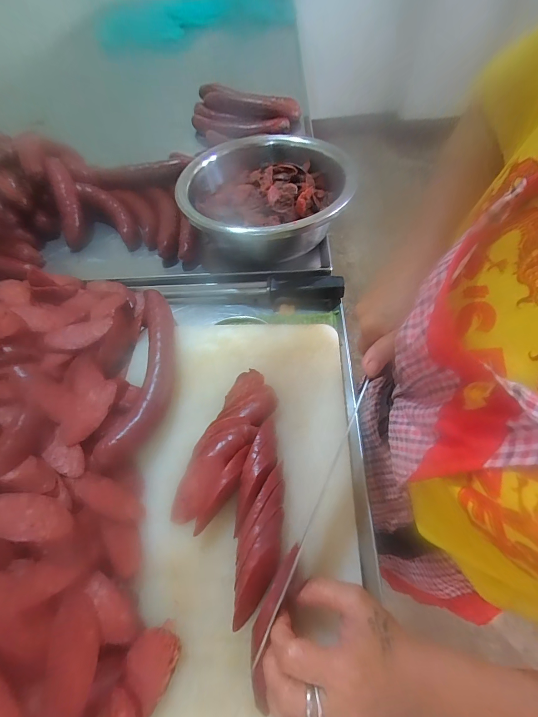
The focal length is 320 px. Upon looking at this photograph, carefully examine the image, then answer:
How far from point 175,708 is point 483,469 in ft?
1.019

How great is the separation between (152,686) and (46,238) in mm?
731

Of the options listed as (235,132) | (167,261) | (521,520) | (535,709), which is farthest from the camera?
(235,132)

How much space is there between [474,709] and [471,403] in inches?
8.39

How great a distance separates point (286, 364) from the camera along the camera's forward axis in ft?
1.424

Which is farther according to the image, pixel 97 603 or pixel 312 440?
pixel 312 440

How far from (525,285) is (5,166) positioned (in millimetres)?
839

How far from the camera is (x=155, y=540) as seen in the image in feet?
1.107

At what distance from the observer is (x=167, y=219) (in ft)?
1.990

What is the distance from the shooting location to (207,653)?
27.9 centimetres

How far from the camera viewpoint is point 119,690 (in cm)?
26.1

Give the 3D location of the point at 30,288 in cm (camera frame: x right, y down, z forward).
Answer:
(-35.4, -10.4, 47.3)

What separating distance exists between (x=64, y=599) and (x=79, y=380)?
22.9cm

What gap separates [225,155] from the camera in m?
0.620

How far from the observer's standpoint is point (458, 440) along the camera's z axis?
21.0cm

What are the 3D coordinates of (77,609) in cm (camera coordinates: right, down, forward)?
(-16.2, 21.2, 27.0)

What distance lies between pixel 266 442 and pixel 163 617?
0.183m

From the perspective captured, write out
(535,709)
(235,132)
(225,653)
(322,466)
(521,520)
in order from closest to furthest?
1. (521,520)
2. (535,709)
3. (225,653)
4. (322,466)
5. (235,132)

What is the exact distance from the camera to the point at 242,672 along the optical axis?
0.881 ft

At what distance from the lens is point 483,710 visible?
21.9 cm

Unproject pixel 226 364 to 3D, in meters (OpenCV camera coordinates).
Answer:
(-0.058, 0.008, 0.432)

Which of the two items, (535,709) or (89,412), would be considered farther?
(89,412)

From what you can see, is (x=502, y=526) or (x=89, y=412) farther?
(x=89, y=412)
